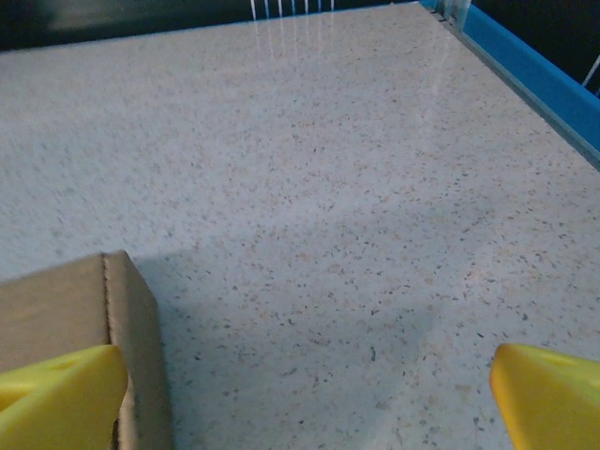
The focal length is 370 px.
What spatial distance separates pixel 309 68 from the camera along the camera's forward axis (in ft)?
1.269

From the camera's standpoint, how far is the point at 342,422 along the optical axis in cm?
16.9

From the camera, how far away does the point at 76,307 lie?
0.160m

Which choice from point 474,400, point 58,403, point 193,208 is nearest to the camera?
point 58,403

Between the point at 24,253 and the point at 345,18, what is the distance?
439 millimetres

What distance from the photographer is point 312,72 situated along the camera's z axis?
0.382 metres

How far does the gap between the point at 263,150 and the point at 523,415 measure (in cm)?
25.8

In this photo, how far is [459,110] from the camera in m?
0.325

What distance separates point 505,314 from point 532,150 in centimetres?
15.5

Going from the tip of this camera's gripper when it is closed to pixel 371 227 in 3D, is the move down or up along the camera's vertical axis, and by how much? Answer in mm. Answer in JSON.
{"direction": "up", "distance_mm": 36}

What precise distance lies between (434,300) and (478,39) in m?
0.427

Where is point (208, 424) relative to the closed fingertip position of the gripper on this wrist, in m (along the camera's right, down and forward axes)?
(-0.045, 0.058, 0.079)

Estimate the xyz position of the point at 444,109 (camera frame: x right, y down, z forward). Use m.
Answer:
(0.129, -0.107, 0.327)

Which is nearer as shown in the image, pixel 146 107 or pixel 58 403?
pixel 58 403

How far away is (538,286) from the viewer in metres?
0.209

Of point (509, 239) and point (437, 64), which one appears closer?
point (509, 239)

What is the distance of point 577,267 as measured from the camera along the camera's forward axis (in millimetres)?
215

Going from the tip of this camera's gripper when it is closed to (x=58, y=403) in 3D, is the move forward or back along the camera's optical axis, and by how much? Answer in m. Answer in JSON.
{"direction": "back", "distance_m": 0.022}

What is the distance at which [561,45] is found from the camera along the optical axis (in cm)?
37.1

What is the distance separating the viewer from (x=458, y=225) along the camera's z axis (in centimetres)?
24.1

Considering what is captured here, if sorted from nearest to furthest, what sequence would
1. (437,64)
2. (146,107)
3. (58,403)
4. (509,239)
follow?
(58,403)
(509,239)
(146,107)
(437,64)

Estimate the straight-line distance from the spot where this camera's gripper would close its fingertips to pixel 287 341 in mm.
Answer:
107

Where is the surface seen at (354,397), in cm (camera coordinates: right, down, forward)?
(2.6, 8.1, 17.6)

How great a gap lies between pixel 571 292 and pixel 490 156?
12.1cm

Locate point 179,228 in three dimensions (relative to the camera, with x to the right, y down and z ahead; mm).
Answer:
(-84, 0, 252)

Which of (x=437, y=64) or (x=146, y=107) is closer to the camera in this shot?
(x=146, y=107)

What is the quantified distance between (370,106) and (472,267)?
183 mm
